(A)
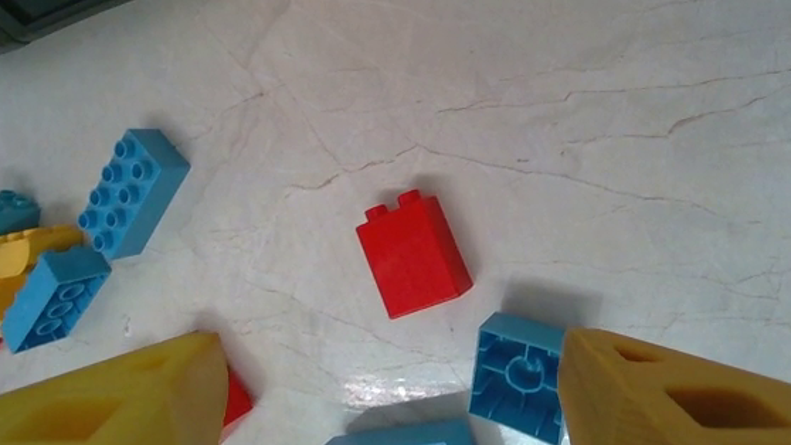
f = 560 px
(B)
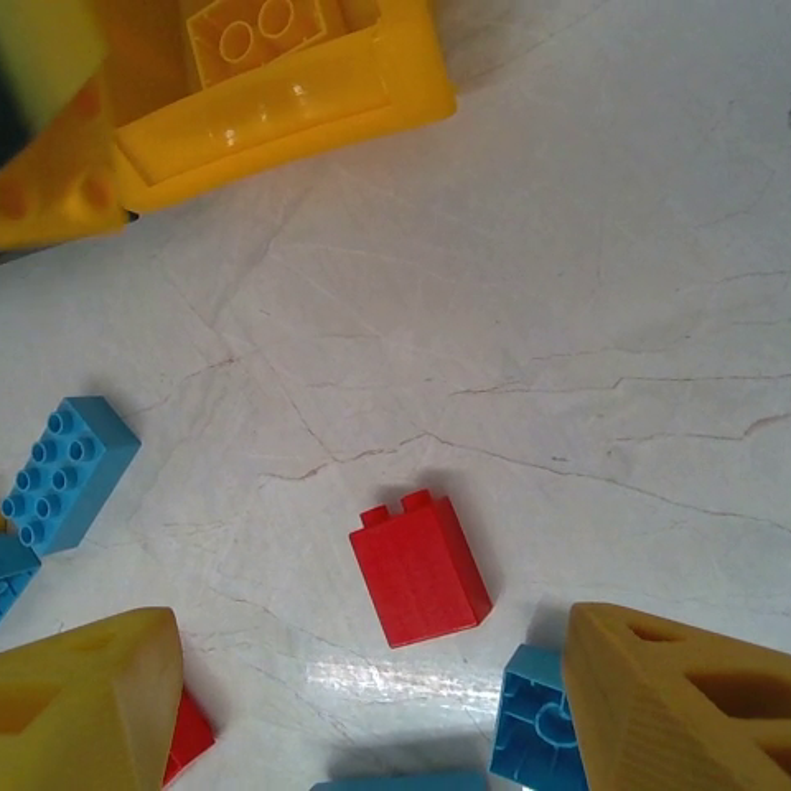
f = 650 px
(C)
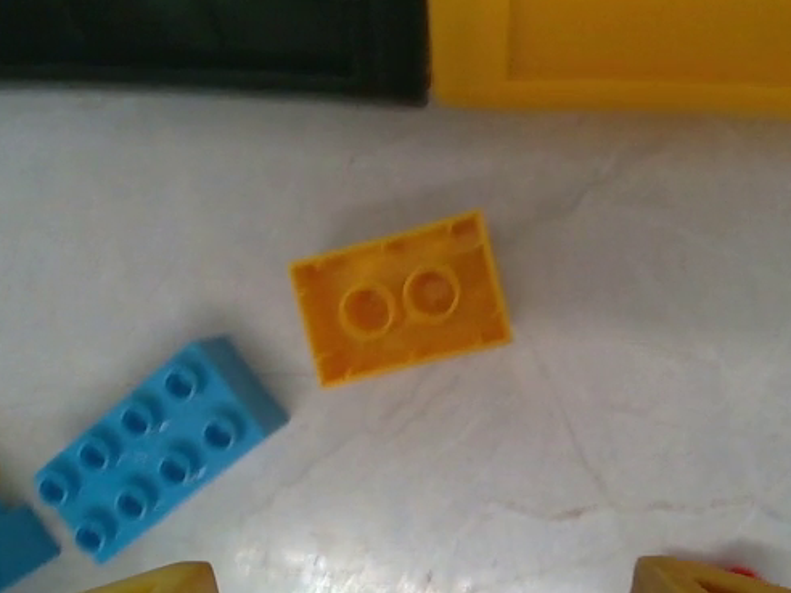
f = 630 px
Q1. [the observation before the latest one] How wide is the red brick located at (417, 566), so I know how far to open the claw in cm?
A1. 3.4 cm or so.

